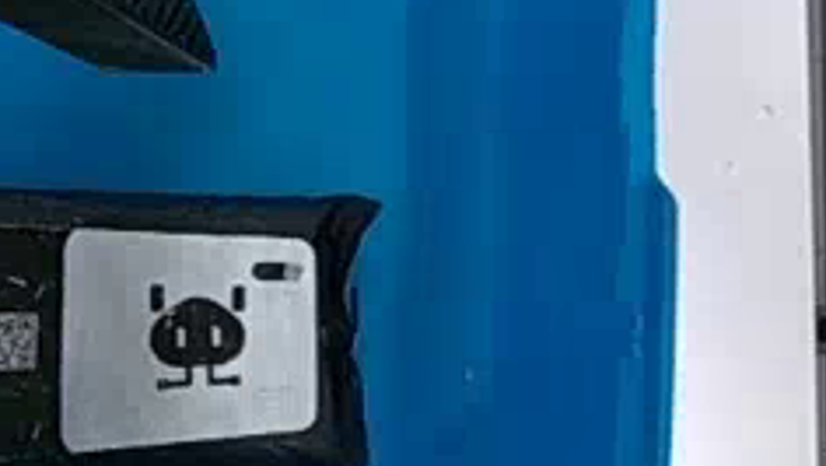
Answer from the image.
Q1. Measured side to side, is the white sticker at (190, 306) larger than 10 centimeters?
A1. no

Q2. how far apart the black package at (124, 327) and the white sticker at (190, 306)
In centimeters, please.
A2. about 1.8 centimeters

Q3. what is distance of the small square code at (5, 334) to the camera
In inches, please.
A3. about 7.2 inches

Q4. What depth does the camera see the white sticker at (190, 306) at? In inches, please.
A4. about 8.2 inches

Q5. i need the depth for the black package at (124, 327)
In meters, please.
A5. about 0.198 meters

